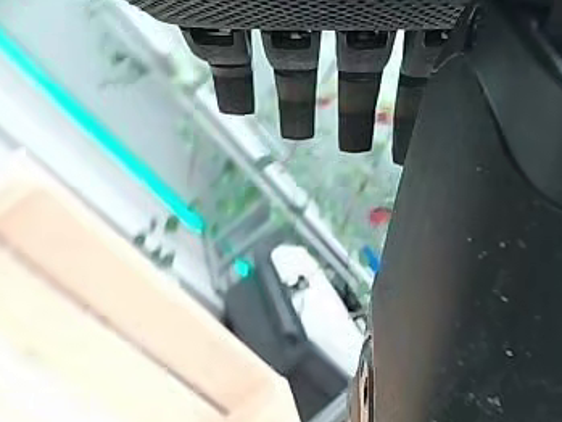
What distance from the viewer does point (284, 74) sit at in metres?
0.14

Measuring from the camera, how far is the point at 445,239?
0.07 m

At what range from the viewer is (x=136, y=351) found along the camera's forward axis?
19.92 inches

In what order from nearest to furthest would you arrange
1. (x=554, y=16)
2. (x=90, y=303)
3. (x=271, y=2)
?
1. (x=554, y=16)
2. (x=271, y=2)
3. (x=90, y=303)

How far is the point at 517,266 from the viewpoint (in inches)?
2.41

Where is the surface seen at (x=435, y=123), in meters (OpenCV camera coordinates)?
(0.023, -0.013, 0.069)

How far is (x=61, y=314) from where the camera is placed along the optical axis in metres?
0.47

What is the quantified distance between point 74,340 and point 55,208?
129 millimetres

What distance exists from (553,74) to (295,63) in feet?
0.30

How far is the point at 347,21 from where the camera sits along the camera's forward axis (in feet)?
0.29

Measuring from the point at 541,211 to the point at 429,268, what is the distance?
0.02 meters

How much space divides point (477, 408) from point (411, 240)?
2.5 centimetres

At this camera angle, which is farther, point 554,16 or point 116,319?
point 116,319

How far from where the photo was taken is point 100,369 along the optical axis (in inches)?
19.68

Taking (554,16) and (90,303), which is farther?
(90,303)

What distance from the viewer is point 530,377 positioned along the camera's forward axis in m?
0.06

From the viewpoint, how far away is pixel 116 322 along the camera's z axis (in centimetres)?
49.2

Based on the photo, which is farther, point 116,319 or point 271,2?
point 116,319

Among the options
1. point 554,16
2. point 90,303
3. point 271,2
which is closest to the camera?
point 554,16

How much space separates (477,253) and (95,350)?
490 millimetres

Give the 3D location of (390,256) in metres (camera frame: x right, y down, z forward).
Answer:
(0.019, 0.008, 0.083)

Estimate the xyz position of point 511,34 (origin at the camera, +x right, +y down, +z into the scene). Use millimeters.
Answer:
(28, -22, 57)
